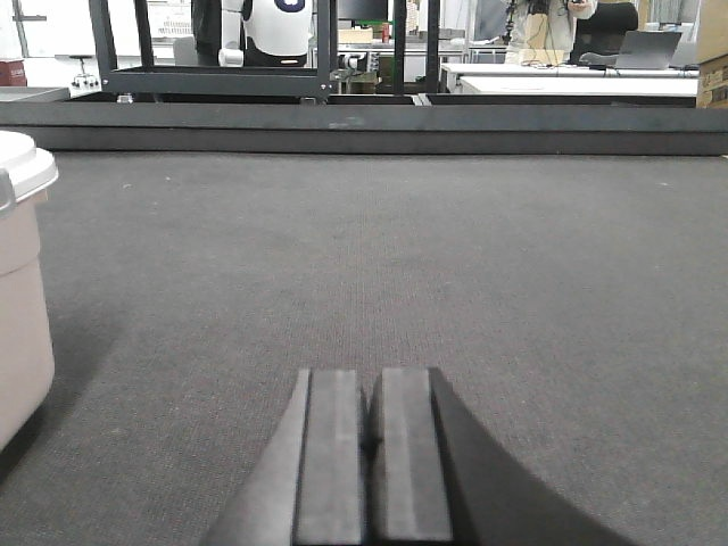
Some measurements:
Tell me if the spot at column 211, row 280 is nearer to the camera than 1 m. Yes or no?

Yes.

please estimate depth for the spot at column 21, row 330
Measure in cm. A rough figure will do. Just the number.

30

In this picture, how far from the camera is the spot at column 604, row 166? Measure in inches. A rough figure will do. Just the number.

35

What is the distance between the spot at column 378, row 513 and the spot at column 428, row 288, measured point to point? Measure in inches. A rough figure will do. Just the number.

16

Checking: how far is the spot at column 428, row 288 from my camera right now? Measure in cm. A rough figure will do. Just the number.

49

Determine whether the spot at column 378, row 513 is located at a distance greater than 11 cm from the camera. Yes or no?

No.

